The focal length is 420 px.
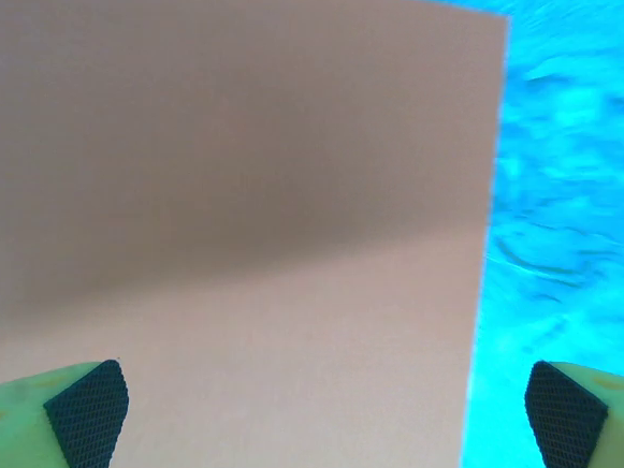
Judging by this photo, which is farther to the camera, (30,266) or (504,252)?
(504,252)

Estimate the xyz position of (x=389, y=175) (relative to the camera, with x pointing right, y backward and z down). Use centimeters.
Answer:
(2.6, -14.3, -2.0)

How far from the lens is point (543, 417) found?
0.086 m

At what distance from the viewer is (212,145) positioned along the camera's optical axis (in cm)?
12.7

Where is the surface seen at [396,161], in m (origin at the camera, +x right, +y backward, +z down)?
(0.029, -0.143, -0.025)

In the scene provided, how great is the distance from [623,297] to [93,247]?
0.681 feet

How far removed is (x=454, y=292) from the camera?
0.513 ft

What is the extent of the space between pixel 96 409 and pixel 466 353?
12.9 cm

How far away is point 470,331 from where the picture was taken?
0.161 meters

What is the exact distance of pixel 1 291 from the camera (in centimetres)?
11.8

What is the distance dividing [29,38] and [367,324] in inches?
5.20

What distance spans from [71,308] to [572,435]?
12.8 centimetres

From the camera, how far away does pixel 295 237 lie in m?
0.138

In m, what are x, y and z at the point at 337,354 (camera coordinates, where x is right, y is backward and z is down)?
(0.009, -0.148, 0.042)

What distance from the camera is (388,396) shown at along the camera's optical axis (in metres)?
0.156

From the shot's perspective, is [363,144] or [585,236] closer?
[363,144]

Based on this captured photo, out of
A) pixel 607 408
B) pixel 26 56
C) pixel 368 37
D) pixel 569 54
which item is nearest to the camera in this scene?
pixel 607 408

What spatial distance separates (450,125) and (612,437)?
10.7 centimetres

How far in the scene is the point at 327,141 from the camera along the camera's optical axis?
0.445 feet

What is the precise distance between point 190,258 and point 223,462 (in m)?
0.071

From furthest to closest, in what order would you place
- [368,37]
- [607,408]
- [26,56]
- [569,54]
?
[569,54]
[368,37]
[26,56]
[607,408]

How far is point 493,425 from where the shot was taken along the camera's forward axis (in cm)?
17.1

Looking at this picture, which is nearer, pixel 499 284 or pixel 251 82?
pixel 251 82
